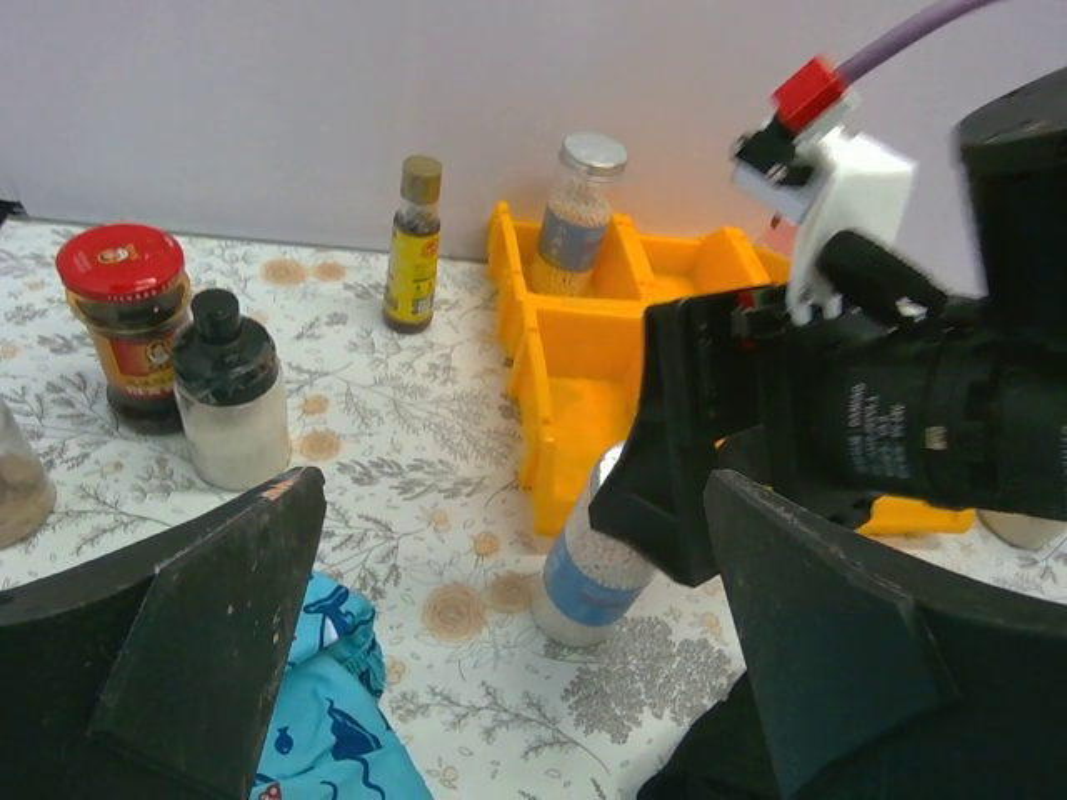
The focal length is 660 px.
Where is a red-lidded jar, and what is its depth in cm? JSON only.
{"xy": [124, 275], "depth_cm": 36.9}
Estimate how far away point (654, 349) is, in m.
0.23
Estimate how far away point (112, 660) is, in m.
0.07
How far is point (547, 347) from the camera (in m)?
0.54
